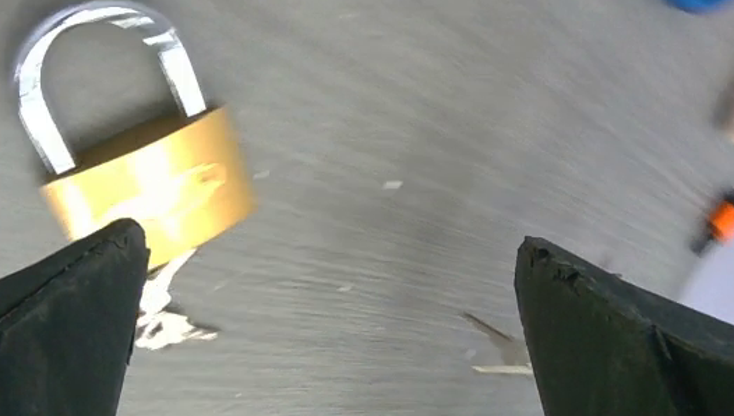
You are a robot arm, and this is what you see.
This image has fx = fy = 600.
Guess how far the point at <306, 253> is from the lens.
30.1 centimetres

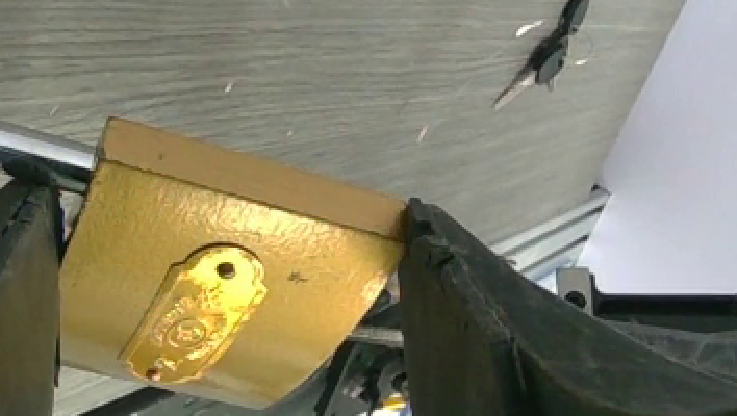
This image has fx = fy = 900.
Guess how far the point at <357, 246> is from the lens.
14.1 centimetres

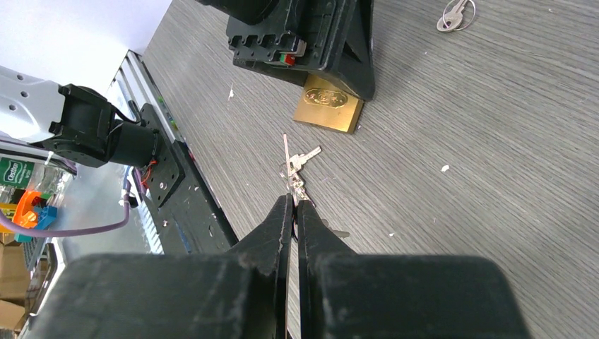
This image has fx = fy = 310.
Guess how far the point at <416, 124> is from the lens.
23.6 centimetres

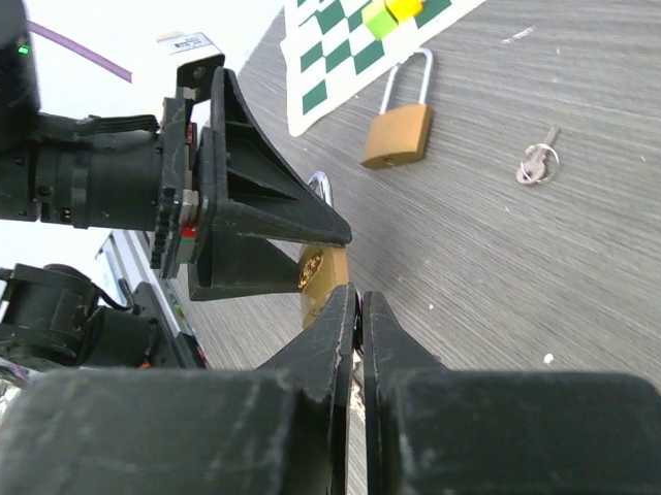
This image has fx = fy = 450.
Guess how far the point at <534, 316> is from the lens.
23.7 centimetres

